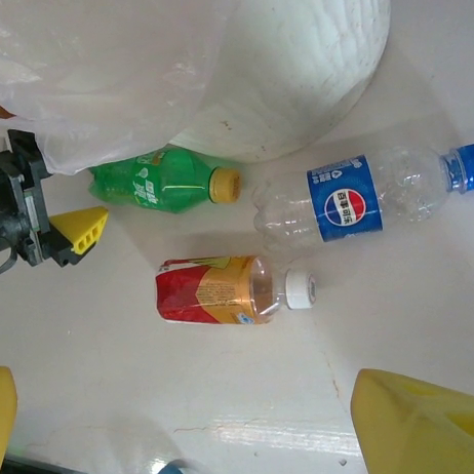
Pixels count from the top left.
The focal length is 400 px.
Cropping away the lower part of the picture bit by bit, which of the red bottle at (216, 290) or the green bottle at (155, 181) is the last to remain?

the green bottle

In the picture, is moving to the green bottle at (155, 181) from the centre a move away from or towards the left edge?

towards

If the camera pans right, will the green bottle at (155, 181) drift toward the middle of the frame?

no

